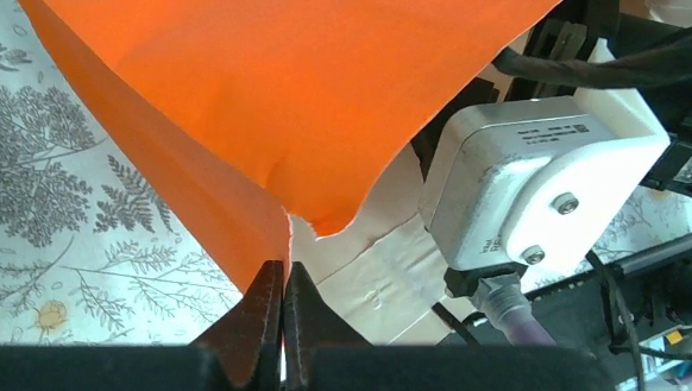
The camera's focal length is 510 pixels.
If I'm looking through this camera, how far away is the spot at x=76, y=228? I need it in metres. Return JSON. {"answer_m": 0.332}
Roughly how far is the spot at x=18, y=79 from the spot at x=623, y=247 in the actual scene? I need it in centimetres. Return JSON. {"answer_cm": 56.0}
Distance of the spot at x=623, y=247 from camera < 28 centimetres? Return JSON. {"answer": false}
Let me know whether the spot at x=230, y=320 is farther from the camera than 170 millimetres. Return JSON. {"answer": false}
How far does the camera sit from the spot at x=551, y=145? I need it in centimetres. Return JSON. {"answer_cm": 12.6}
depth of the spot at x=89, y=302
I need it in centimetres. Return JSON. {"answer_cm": 33.7}
